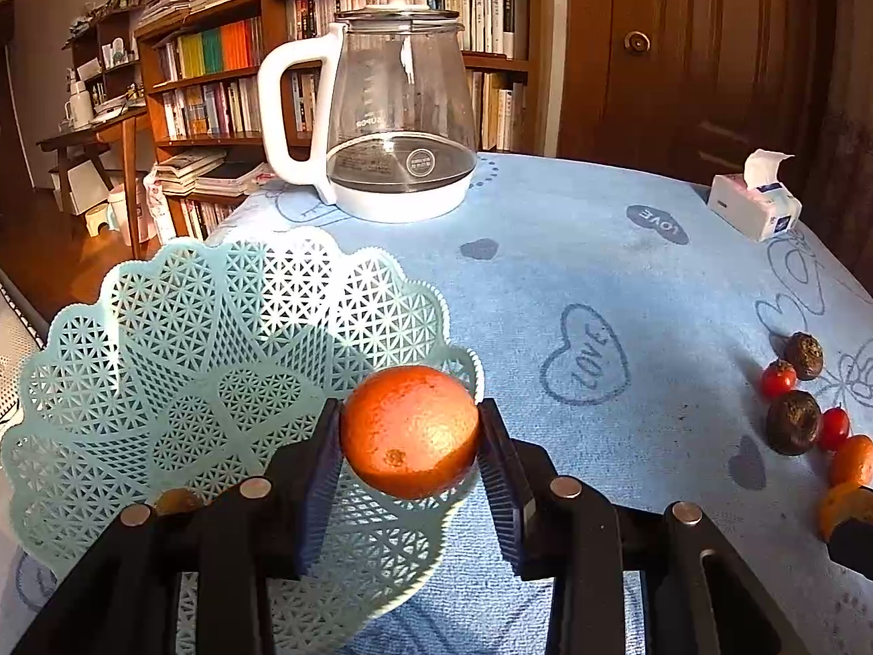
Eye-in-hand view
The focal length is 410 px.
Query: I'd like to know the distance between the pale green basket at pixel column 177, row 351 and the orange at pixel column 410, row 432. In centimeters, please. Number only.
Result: 16.9
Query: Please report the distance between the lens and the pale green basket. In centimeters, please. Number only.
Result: 20.7
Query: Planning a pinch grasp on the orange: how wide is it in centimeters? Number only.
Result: 3.7
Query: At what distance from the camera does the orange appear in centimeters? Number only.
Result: 10.0
